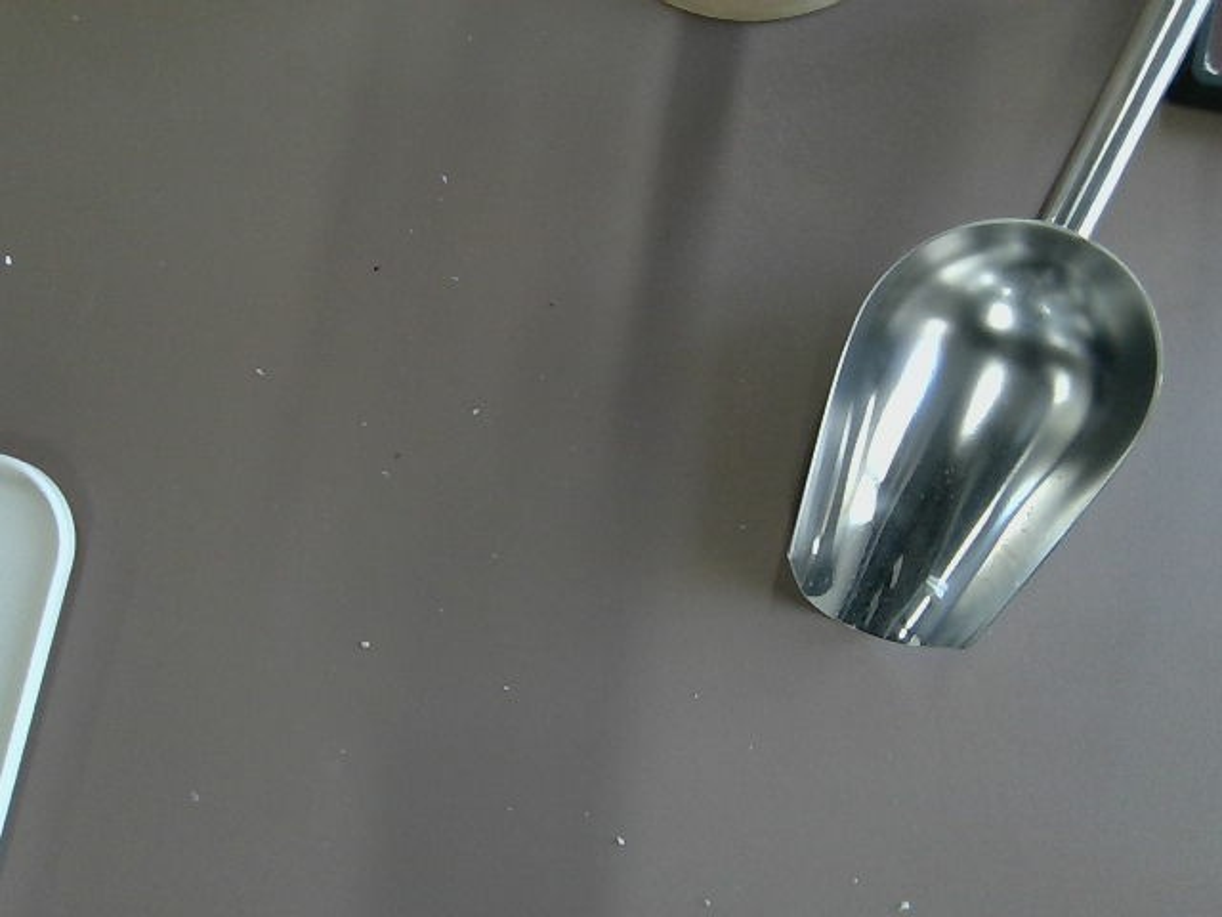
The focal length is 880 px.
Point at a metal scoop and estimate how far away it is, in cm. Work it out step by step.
Location: (995, 386)
Edge pixels: (931, 239), (1147, 410)
Span in pixels = sqrt((1147 - 931)^2 + (410 - 239)^2) = 275 px
Actual span: about 8.7 cm
Depth = focal length * actual span / span in pixels = 880 * 8.7 / 275 = 27.8 cm
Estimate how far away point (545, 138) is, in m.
0.341
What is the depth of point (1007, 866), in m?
0.309
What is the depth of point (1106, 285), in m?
0.279
